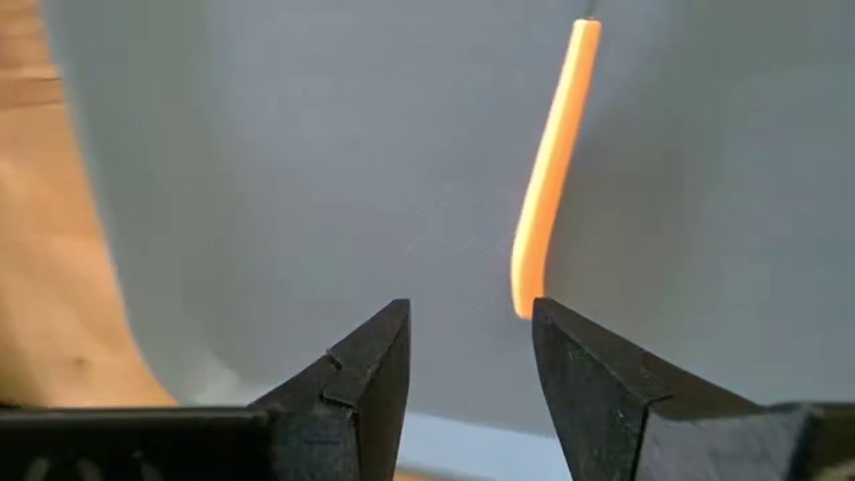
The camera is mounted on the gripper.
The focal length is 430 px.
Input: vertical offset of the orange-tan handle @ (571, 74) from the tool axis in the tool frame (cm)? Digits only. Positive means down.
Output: -5.7
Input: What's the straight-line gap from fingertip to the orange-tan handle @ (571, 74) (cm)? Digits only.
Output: 9.5
